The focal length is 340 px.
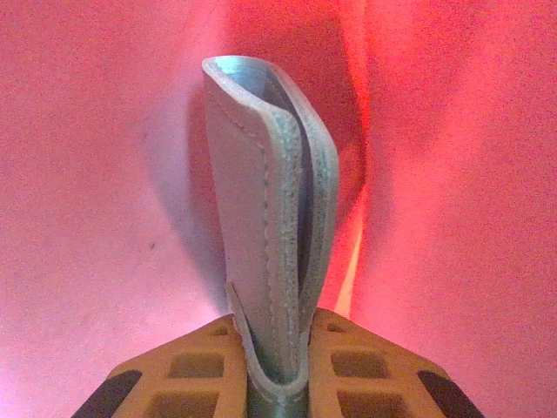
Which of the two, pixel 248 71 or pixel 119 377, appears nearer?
pixel 119 377

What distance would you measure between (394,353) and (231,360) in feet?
0.109

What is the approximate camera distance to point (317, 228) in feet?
0.210

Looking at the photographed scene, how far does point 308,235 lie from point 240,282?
0.020 metres

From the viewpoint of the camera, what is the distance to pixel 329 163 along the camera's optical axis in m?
0.063

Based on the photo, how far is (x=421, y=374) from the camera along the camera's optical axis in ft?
0.204

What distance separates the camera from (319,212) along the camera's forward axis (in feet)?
0.208

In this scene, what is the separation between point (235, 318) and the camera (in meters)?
0.080

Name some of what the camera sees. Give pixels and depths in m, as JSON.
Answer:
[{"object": "folded strip", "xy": [270, 217], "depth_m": 0.055}]

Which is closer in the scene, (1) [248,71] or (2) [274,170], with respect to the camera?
(2) [274,170]

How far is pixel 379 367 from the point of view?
70mm

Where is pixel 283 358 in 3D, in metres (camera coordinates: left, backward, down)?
(-0.001, -0.061, 0.027)

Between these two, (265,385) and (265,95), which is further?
(265,95)

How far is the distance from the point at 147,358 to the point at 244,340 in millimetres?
20

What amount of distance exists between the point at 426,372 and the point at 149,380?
50 mm

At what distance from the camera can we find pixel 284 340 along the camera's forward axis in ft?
0.196

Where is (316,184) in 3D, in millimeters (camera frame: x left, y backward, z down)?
(-7, -63, -4)

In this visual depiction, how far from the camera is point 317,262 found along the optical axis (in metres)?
0.065
